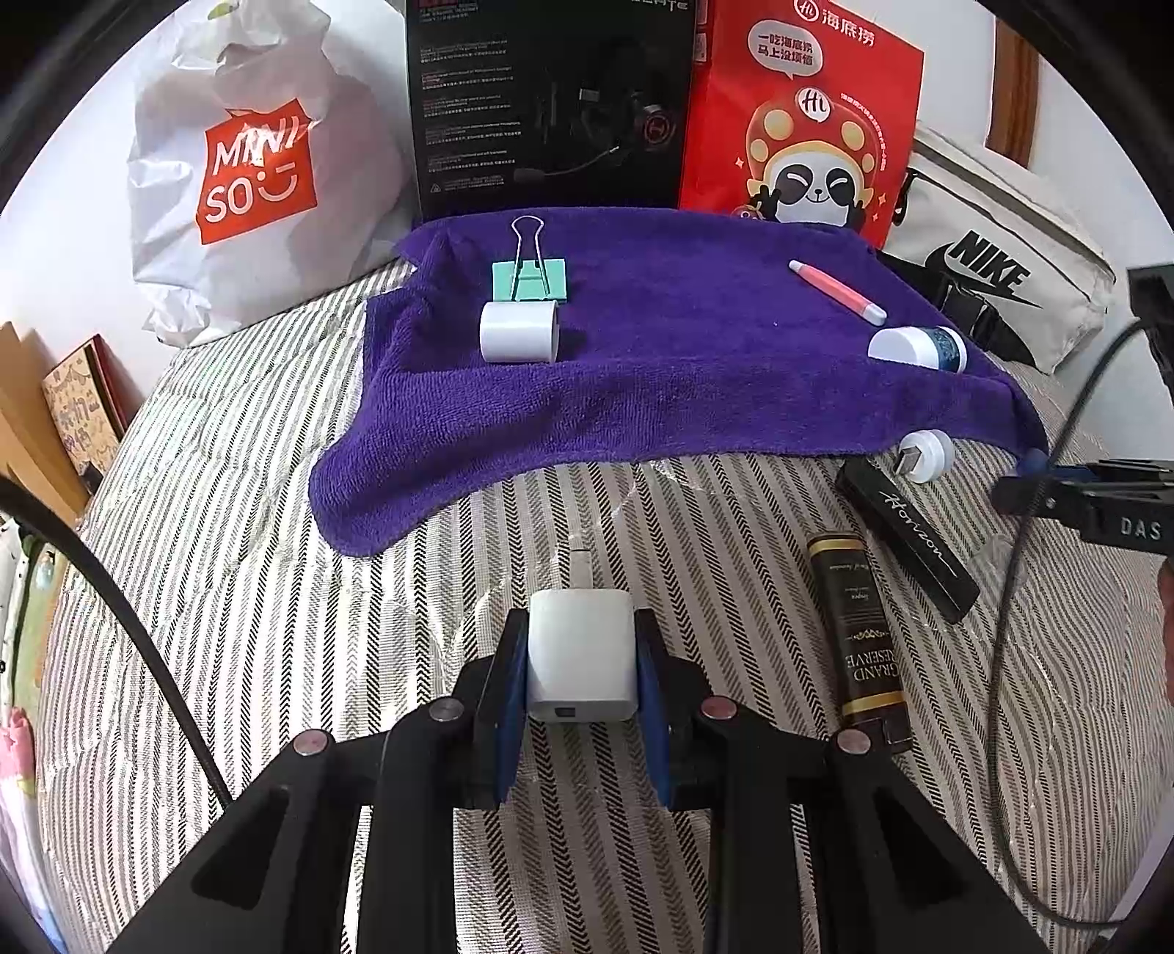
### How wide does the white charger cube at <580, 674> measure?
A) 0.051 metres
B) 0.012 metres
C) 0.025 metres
C) 0.025 metres

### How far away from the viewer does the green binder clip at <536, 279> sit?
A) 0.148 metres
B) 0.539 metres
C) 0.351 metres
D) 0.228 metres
D) 0.228 metres

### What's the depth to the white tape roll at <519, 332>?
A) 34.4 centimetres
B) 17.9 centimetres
B) 17.9 centimetres

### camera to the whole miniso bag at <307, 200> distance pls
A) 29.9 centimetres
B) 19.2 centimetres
B) 19.2 centimetres

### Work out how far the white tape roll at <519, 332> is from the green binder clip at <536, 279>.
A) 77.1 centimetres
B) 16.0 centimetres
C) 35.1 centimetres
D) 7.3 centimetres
D) 7.3 centimetres

